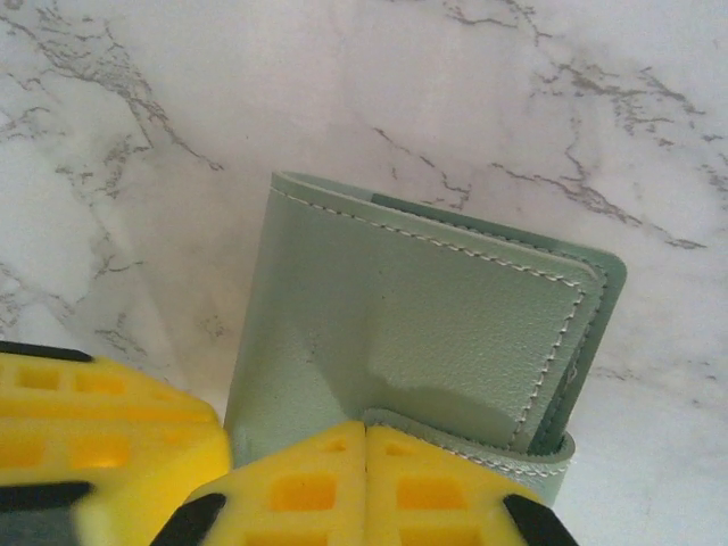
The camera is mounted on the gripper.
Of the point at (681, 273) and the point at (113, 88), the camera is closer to the point at (681, 273).
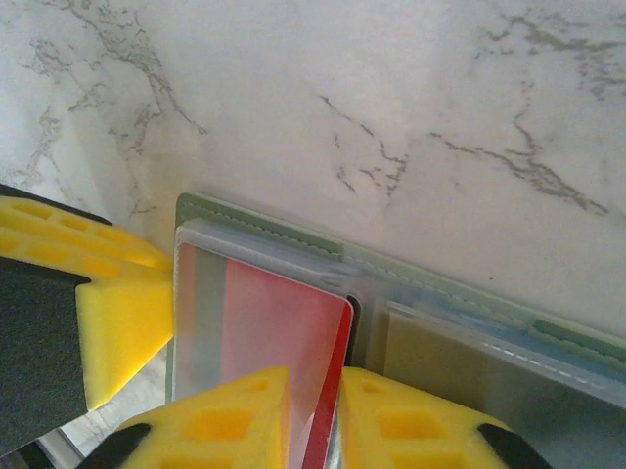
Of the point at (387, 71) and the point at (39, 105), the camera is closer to the point at (387, 71).
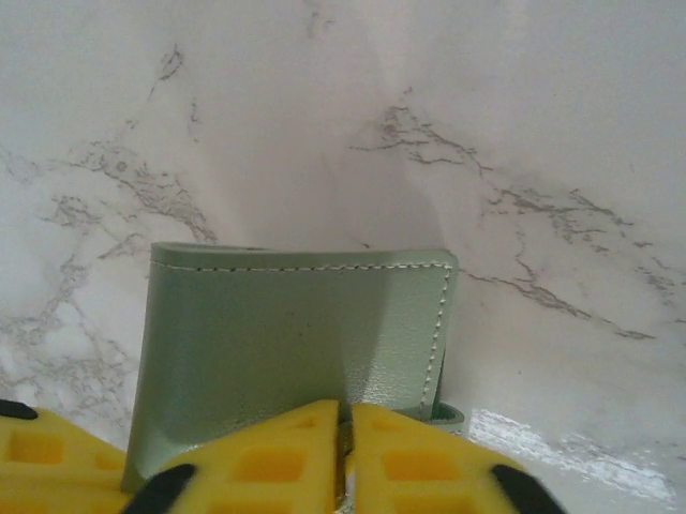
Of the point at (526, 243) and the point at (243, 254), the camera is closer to the point at (243, 254).
